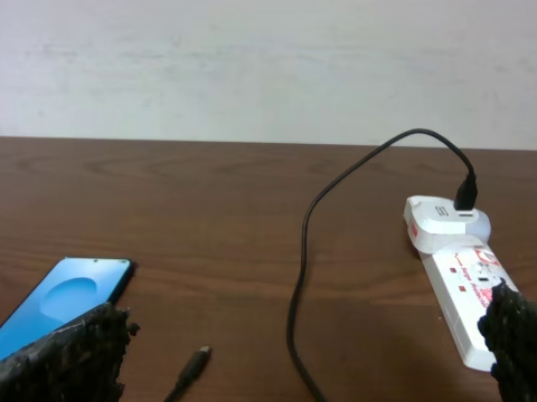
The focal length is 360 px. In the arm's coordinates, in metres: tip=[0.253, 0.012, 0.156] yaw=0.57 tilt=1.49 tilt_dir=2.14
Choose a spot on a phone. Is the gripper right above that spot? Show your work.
Phone: pixel (85, 283)
Where the gripper would land: below the image
Offset right in the image ≈ -0.185 m
Offset up in the image ≈ 0.174 m
Image right, in the arm's axes = (cos(yaw), sin(yaw)) = (cos(0.57), sin(0.57)) = (0.842, 0.540)
Image up, in the arm's axes = (-sin(yaw), cos(yaw)) = (-0.540, 0.842)
Move = offset right * image right + offset up * image up = -0.185 * (0.842, 0.540) + 0.174 * (-0.540, 0.842) = (-0.250, 0.047) m
Goal = tip + move = (0.253, 0.012) + (-0.250, 0.047) = (0.003, 0.059) m
Distance to move = sqrt((-0.250)^2 + 0.047^2) = 0.254 m
Lined up (within 0.02 m)? 0.254 >= 0.02, so no
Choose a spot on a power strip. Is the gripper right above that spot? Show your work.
Power strip: pixel (450, 232)
Where the gripper would land: below the image
Offset right in the image ≈ 0.139 m
Offset up in the image ≈ 0.206 m
Image right, in the arm's axes = (cos(yaw), sin(yaw)) = (cos(0.57), sin(0.57)) = (0.842, 0.540)
Image up, in the arm's axes = (-sin(yaw), cos(yaw)) = (-0.540, 0.842)
Move = offset right * image right + offset up * image up = 0.139 * (0.842, 0.540) + 0.206 * (-0.540, 0.842) = (0.006, 0.249) m
Goal = tip + move = (0.253, 0.012) + (0.006, 0.249) = (0.259, 0.261) m
Distance to move = sqrt(0.006^2 + 0.249^2) = 0.249 m
Lined up (within 0.02 m)? 0.249 >= 0.02, so no
